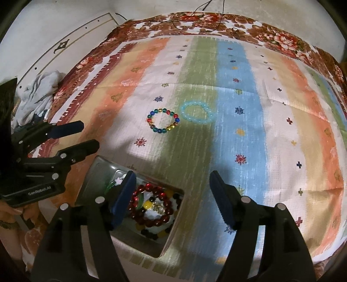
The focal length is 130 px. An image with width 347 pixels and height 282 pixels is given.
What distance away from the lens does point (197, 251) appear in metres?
0.148

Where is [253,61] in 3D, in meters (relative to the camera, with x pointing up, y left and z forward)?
(0.292, -0.293, 0.360)

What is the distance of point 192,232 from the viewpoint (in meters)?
0.166

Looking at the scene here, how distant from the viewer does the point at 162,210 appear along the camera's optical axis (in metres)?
0.185

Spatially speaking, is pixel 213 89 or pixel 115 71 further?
pixel 115 71

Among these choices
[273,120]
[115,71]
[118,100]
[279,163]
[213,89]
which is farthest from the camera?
[115,71]

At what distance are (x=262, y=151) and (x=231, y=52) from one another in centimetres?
40.8

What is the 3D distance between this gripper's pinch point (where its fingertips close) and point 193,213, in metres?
0.097

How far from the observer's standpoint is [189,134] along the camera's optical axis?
0.831 feet

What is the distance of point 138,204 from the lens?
194mm

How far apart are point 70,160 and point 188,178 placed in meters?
0.174

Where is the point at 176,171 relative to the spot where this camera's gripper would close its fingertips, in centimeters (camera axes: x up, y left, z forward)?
(-1.7, -0.3, 9.2)

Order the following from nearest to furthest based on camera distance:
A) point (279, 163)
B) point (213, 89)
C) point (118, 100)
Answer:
point (279, 163)
point (213, 89)
point (118, 100)

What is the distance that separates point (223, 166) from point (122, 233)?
0.192m

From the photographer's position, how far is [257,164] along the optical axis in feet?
0.661

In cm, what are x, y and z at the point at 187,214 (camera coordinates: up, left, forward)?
(-11.4, -2.1, 18.1)

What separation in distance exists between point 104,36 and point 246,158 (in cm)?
121.3

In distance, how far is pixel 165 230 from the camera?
16.9 cm

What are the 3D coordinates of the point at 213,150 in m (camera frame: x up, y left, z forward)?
(-0.018, -0.071, 0.230)

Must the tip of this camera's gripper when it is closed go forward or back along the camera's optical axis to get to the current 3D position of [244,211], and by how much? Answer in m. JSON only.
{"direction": "back", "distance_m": 0.066}

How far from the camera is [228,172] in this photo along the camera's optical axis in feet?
0.673

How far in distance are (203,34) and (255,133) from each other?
600 mm

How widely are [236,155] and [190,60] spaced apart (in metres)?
0.349

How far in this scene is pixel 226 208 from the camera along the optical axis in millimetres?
77

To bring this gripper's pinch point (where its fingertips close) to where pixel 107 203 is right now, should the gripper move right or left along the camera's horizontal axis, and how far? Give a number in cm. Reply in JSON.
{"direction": "left", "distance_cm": 4.4}

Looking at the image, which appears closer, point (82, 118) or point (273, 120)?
point (273, 120)

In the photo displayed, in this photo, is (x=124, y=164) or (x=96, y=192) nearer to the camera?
(x=96, y=192)
